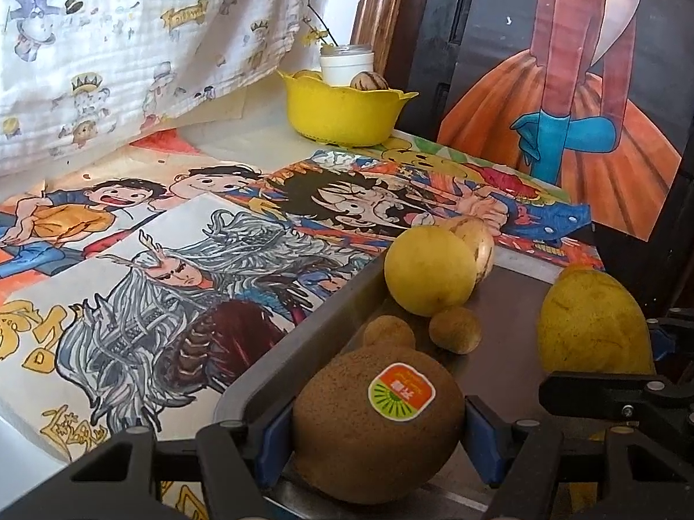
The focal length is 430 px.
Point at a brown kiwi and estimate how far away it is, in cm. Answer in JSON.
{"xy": [376, 425], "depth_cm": 11.7}
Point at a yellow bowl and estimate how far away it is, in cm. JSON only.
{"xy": [344, 114], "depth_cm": 57.4}
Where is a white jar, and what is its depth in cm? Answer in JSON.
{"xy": [347, 65], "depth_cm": 55.7}
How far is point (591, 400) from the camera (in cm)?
15.3
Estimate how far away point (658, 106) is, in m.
0.78
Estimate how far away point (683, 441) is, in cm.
10.7
